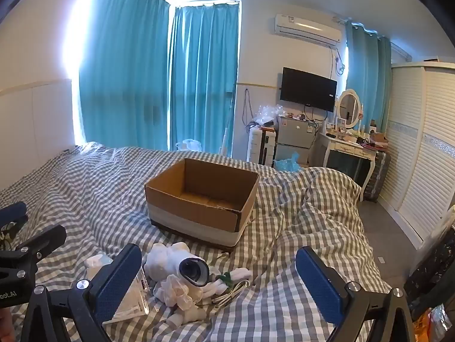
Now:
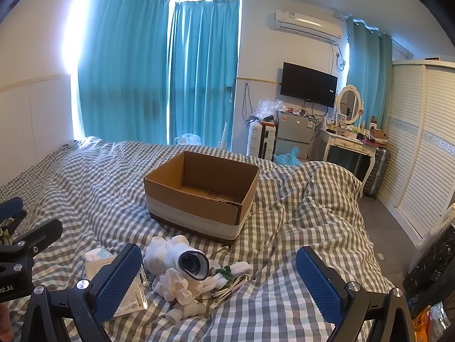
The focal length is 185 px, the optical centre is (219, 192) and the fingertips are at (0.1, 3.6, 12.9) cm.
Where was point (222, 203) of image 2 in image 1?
[222, 210]
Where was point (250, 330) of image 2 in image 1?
[249, 335]
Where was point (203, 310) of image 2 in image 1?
[203, 315]
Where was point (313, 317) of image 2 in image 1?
[311, 322]
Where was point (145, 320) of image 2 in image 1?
[146, 325]
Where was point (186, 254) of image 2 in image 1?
[187, 261]
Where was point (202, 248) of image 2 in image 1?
[203, 254]
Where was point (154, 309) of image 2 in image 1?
[156, 314]
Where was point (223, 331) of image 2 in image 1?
[223, 335]
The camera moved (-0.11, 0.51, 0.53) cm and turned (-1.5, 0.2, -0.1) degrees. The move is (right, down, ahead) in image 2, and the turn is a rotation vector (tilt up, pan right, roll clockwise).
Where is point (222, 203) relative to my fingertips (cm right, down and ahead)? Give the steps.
In image 1: (222, 210)
Lens distortion: small
Corrected for the turn = (222, 210) rotated by (1.5, -0.2, 0.1) degrees = (221, 205)
Disparity in y = 205 - 203 = 2 px, too small to triangulate
Depth by eye: about 32.7 cm
Right of the camera = (x - centre x) * depth / focal length = (222 - 219) * 32.7 / 185 = 0.5 cm
Down from the camera = (y - centre y) * depth / focal length = (203 - 192) * 32.7 / 185 = 1.9 cm
From the fingertips = (right, down, depth) - fingertips = (0.5, 1.9, 32.7) - (0.1, 3.6, 12.9) = (0.4, -1.7, 19.8) cm
Would closing now pinch that exact spot? no
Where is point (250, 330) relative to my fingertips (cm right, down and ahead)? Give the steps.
In image 1: (249, 335)
Lens distortion: too large to triangulate
Depth by eye: about 16.7 cm
Right of the camera: about 3.6 cm
Down from the camera: about 15.9 cm
From the fingertips = (right, down, depth) - fingertips = (3.6, 15.9, 16.7) - (0.1, 3.6, 12.9) = (3.5, 12.3, 3.8) cm
Would closing now pinch that exact spot? no
